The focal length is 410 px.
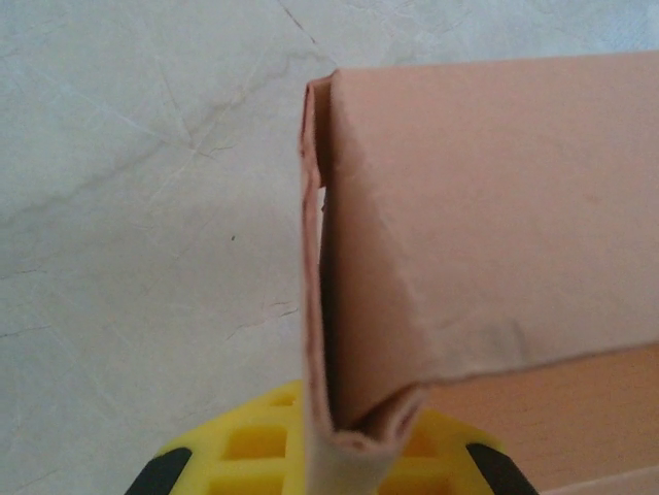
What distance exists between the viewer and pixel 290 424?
7.0cm

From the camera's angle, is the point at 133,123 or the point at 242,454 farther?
the point at 133,123

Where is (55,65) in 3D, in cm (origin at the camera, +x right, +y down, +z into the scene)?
(-7.6, -5.2, 11.3)

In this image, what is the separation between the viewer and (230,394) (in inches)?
5.69

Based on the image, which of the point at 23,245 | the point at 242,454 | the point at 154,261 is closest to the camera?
the point at 242,454

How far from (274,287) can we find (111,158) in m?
0.070

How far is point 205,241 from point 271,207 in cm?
2.9

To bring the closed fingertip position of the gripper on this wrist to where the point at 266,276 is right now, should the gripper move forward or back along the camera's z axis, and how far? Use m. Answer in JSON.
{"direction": "forward", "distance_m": 0.060}

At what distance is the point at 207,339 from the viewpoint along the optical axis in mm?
140

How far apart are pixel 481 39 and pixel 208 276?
0.208 m

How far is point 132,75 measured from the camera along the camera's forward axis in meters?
0.125

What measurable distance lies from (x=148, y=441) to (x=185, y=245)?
6.4cm

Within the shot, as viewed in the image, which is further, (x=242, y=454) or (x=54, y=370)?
(x=54, y=370)

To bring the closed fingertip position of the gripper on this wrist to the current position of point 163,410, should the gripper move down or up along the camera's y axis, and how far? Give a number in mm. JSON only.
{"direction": "down", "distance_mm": 18}

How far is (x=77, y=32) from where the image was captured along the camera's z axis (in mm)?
117

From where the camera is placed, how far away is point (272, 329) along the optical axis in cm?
15.4

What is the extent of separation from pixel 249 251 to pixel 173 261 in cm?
2.8

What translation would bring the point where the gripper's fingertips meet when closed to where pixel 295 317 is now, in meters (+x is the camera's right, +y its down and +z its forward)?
(-0.012, -0.008, 0.067)

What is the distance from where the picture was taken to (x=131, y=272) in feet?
0.411

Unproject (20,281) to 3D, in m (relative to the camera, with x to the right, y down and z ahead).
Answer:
(-0.083, 0.009, 0.109)

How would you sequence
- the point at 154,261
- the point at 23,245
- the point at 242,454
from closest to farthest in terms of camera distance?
the point at 242,454
the point at 23,245
the point at 154,261

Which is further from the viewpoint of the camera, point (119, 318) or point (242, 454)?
point (119, 318)

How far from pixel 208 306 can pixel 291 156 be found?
66 millimetres

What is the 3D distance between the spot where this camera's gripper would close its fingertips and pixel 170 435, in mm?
70

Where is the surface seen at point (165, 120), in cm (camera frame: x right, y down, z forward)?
(-5.2, -4.2, 13.1)

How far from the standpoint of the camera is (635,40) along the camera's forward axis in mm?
377

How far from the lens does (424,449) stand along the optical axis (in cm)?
6.4
